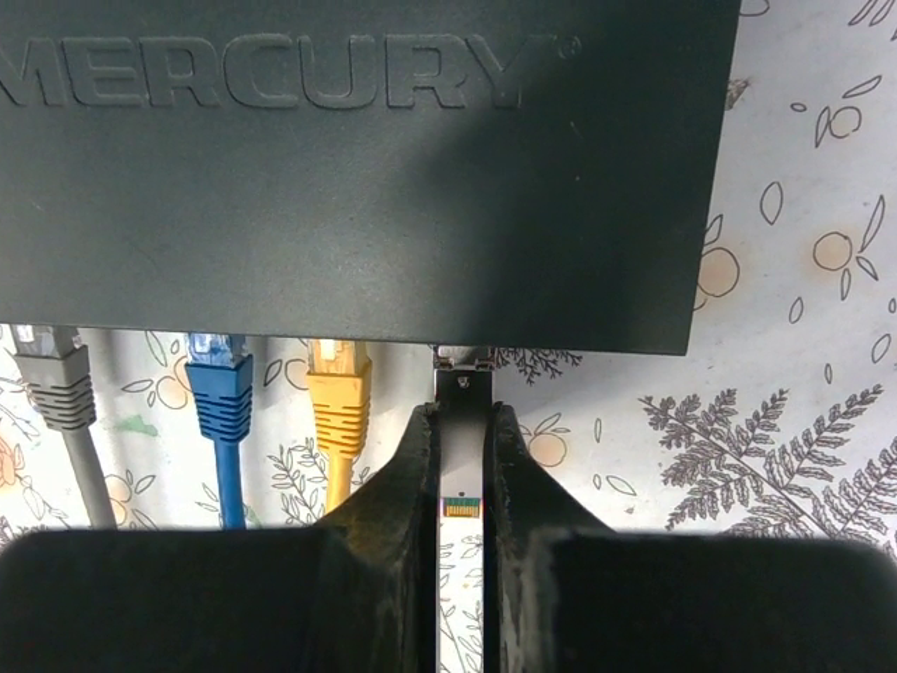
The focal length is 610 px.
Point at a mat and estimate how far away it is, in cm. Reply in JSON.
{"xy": [848, 421], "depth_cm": 14.5}
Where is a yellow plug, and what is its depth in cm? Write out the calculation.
Location: (339, 393)
Edges: (314, 425), (367, 428)
Size in pixels = √((367 − 314)² + (428 − 425)²) = 53 px
Actual size ≈ 1.2 cm
Distance = focal length × actual size ÷ size in pixels = 610 × 1.2 ÷ 53 = 13.8 cm
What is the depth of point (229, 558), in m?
0.034
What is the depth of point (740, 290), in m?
0.135
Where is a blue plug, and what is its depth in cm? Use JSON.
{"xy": [220, 396], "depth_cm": 14.3}
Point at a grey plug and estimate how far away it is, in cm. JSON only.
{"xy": [56, 382], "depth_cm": 14.4}
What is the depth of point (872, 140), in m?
0.121
